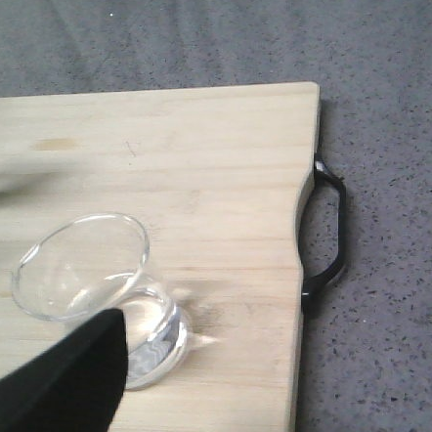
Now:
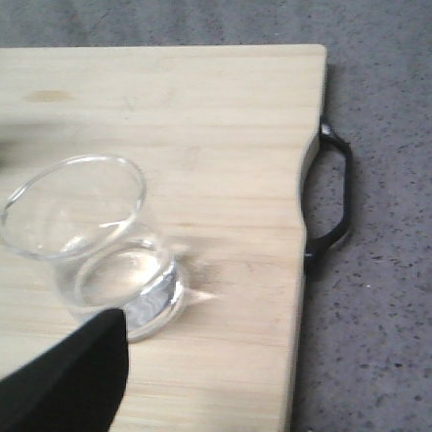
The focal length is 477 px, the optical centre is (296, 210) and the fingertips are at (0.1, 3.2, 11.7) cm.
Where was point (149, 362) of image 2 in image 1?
[155, 408]
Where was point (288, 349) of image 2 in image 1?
[288, 389]
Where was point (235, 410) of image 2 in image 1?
out of view
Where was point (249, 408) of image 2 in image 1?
out of view
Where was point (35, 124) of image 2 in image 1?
[42, 173]
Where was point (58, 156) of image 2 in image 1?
[63, 205]
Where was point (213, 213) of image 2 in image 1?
[213, 256]
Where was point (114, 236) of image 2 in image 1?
[122, 293]
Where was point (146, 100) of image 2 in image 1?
[147, 144]
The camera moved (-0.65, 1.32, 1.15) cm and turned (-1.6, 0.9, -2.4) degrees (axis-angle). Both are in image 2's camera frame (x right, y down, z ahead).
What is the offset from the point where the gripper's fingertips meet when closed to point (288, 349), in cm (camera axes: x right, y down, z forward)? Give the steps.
Same point in image 1: (288, 389)
Lens distortion: small
Without the rotation = (288, 389) rotated by (1.6, -0.9, 2.4) degrees = (273, 373)
Shift in y = 373 - 349 = 24 px
Pixels from centre = 373 - 210 = 163 px
Depth = (focal length × move down - pixels from centre × move ahead) / shift = (477 × 1.32 - 163 × 1.15) / 24 = (629.64 - 187.45) / 24 = 442.19 / 24 = 18.4 cm
Right of the camera = (x - centre x) × depth / focal length = (288 - 296) × 18.4 / 477 = -0.3 cm
Down from the camera = (y - centre y) × depth / focal length = (349 - 210) × 18.4 / 477 = 5.4 cm
Offset = (right, down, depth) - fingertips = (-0.3, 5.4, 18.4) - (0.1, 3.2, 11.7) = (-0.4, 2.2, 6.7) cm
Between the fingers? no
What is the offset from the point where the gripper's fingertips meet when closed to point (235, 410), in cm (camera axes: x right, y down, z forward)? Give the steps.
Same point in image 1: out of view, so can't triangulate
Estimated depth ≈ 17.3 cm
Right of the camera = (x - centre x) × depth / focal length = (235 - 296) × 17.3 / 477 = -2.2 cm
Down from the camera = (y - centre y) × depth / focal length = (410 - 210) × 17.3 / 477 = 7.3 cm
Offset = (right, down, depth) - fingertips = (-2.2, 7.3, 17.3) - (0.1, 3.2, 11.7) = (-2.3, 4.1, 5.6) cm
Between the fingers? no
